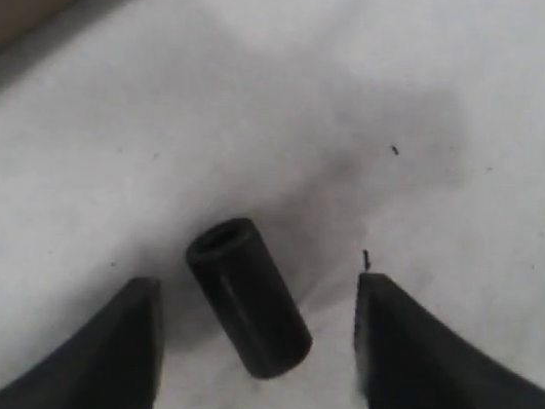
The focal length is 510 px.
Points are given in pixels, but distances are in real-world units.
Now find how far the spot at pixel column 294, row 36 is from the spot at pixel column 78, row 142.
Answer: 61 mm
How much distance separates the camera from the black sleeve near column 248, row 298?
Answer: 121 mm
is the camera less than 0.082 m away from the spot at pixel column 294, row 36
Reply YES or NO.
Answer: NO
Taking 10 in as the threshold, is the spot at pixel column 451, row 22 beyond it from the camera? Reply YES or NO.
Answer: NO
